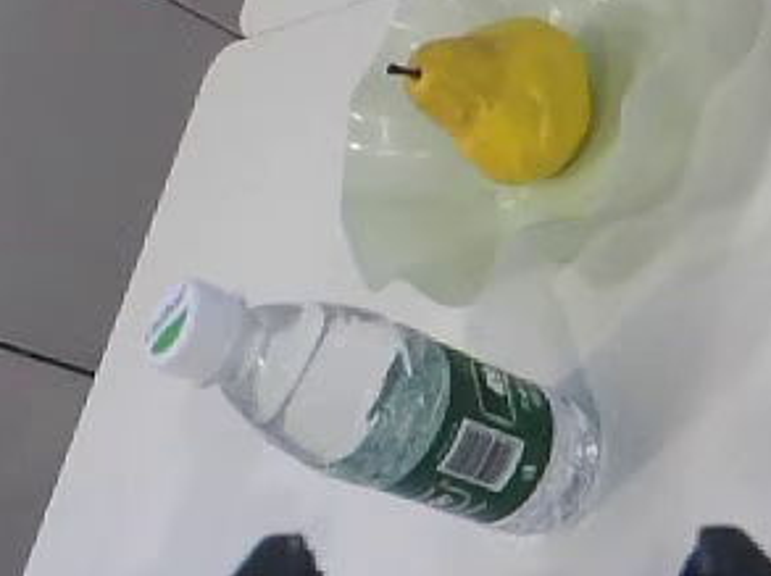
| the bottle aperture needed (m) | 0.06 |
